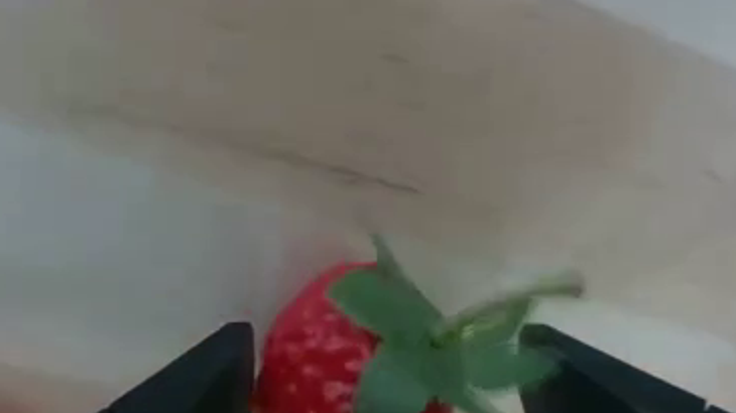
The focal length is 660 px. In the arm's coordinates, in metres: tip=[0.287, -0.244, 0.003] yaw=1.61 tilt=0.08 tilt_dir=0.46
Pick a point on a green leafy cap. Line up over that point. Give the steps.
Green leafy cap: pixel (398, 379)
Spot straight below the gripper: (405, 353)
Offset right in the picture ≈ -0.004 m
Offset up in the picture ≈ 0.007 m (measured in the arm's xy plane; from this camera angle, the point appears below the landing spot)
Picture right, in the arm's axes = (cos(yaw), sin(yaw)) = (cos(1.61), sin(1.61)) = (-0.039, 0.999)
Picture up, in the arm's axes = (-sin(yaw), cos(yaw)) = (-0.999, -0.039)
Move = offset right × picture right + offset up × picture up = -0.004 × (-0.039, 0.999) + 0.007 × (-0.999, -0.039) = (-0.007, -0.004) m
New position = tip + move = (0.287, -0.244) + (-0.007, -0.004) = (0.280, -0.248) m
Distance to move = √((-0.007)² + (-0.004)²) = 0.008 m
Lined up to begin with (within 0.02 m)? 0.008 < 0.02, so yes
